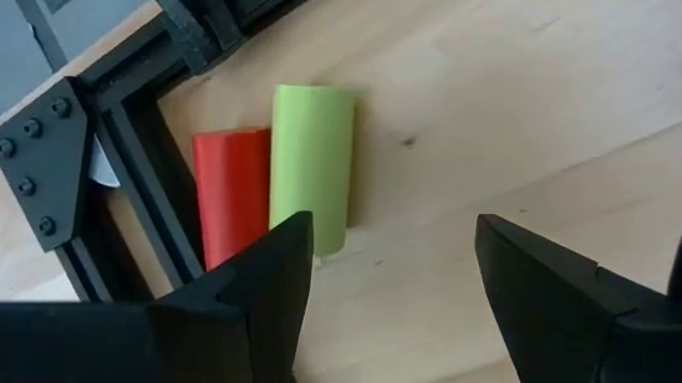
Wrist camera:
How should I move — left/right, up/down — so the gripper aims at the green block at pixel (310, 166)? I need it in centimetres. left by 2.4; up by 0.6
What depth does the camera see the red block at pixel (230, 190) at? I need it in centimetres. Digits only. 15.1
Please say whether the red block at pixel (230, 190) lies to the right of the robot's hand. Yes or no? No.
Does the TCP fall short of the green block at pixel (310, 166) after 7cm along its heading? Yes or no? No.
